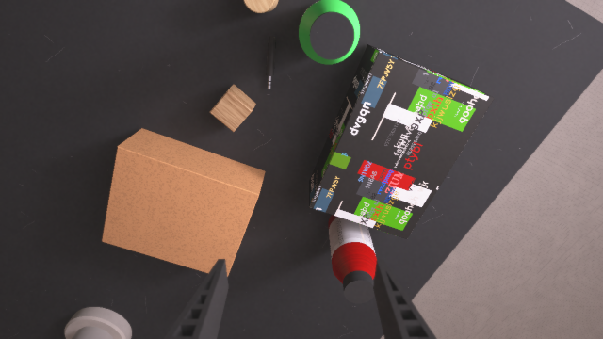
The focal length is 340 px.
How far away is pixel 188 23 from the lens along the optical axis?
13.28 inches

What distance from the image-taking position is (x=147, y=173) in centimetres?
34.5

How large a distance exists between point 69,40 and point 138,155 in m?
0.14

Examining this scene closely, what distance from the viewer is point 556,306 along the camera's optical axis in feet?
5.37

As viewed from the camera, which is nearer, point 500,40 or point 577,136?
point 500,40

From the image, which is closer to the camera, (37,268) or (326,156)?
(326,156)

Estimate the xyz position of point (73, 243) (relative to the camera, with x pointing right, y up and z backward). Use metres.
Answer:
(-0.302, -0.098, -0.455)

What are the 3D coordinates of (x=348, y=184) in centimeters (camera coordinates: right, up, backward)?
(4.6, -1.5, -34.2)

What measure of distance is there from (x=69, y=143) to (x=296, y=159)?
0.26m

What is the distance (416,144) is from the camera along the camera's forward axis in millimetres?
323

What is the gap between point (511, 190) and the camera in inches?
54.20

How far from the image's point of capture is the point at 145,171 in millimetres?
345

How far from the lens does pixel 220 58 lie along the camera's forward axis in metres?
0.35

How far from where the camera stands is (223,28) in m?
0.34

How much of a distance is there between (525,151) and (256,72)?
31.1 cm

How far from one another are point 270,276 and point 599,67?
44.4 cm

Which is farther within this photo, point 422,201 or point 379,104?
point 422,201
